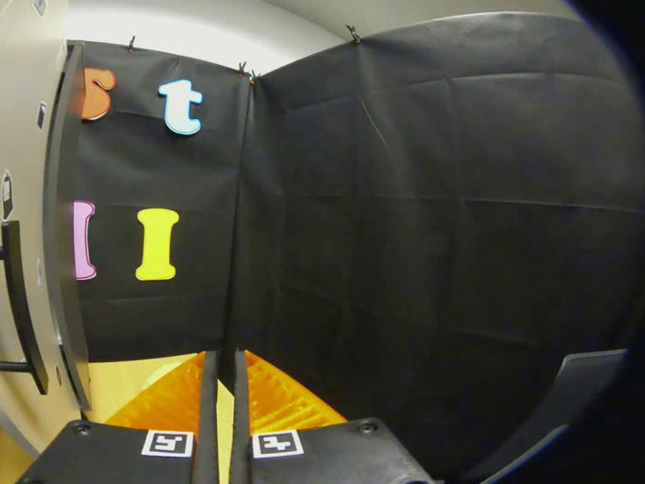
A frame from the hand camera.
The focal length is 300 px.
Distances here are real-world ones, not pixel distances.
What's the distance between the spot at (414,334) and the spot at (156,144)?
roughly 1.105 m
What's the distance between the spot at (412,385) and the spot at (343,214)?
roughly 0.612 m
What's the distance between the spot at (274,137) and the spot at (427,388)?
roughly 1.108 m
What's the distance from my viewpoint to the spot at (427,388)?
It's 0.692 m away.
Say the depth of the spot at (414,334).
Maybe 0.737 m.
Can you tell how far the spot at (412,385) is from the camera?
That's 0.721 m.
